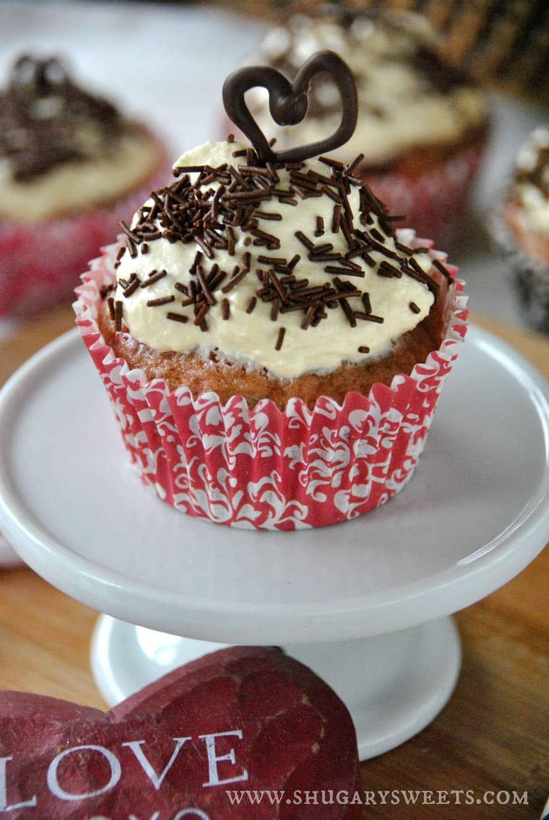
How far away from the viewer does the background cupcake near (392,110) sit?
(A) 9.5 in
(B) 14.5 in
-> B
distance from camera to the spot at pixel (349,390)?
(A) 8.1 in
(B) 15.4 in
-> A
i need the depth for the cupcake near (272,340)
(A) 7.9 in
(B) 16.5 in
(C) 34.4 in
(D) 71.8 in
-> A
What distance separates the background cupcake near (392,110) from the cupcake near (272,340)?
(A) 7.4 in
(B) 12.3 in
(C) 4.4 in
-> A
